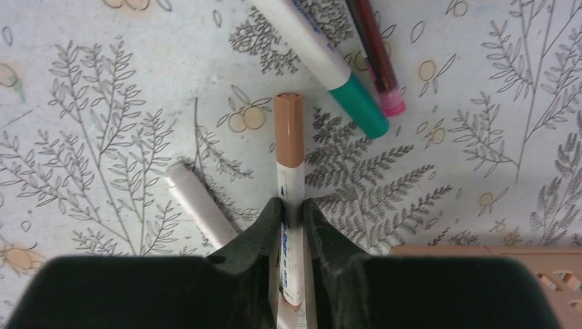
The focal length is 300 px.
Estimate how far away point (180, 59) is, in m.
0.116
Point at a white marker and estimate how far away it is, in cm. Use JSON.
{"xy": [287, 111], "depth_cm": 12.0}
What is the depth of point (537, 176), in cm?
16.8
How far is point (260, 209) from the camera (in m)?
0.151
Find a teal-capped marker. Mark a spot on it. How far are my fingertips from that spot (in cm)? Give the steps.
Where the fingertips would meet: at (292, 204), depth ≈ 14.9 cm
Teal-capped marker: at (285, 14), depth ≈ 10.7 cm
Forward = object depth - fingertip depth = 10.7 - 14.9 = -4.2 cm
Right of the fingertips ≈ -0.2 cm
Down from the fingertips ≈ -7.4 cm
Total distance = √(forward² + right² + down²) = √((-4.2)² + (-0.2)² + (-7.4)²) = 8.5 cm
